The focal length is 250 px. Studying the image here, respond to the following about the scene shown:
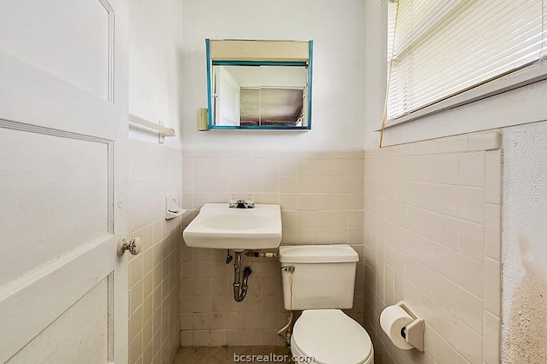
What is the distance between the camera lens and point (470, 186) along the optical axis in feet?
2.63

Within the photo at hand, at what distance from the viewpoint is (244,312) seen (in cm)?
171

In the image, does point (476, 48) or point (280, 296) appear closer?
point (476, 48)

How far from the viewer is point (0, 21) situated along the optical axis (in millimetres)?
389

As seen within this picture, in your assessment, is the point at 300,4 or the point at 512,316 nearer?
the point at 512,316

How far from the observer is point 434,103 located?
988mm

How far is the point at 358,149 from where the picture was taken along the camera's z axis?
172 cm

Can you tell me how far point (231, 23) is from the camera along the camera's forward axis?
1.68m

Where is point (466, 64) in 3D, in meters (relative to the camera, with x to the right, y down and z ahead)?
(0.67, -0.41, 0.88)

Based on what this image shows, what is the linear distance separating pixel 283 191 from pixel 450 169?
100 cm

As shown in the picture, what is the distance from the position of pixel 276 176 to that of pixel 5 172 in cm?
137

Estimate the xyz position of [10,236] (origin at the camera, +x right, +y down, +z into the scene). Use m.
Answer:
(-0.43, 0.09, 0.41)

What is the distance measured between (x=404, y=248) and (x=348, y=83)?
3.67ft

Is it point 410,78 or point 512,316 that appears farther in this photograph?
point 410,78

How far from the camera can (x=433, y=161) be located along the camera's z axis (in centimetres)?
98

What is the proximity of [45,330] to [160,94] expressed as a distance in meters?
1.18

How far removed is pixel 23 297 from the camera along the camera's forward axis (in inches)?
16.6

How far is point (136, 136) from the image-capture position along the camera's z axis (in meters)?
1.10

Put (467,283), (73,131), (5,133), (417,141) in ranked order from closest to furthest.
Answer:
1. (5,133)
2. (73,131)
3. (467,283)
4. (417,141)

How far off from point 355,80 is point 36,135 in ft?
5.58

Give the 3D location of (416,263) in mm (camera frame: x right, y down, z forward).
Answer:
(617, 353, 1093)

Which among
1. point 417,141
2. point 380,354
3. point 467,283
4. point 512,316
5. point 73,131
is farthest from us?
point 380,354

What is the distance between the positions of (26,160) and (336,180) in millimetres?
1527
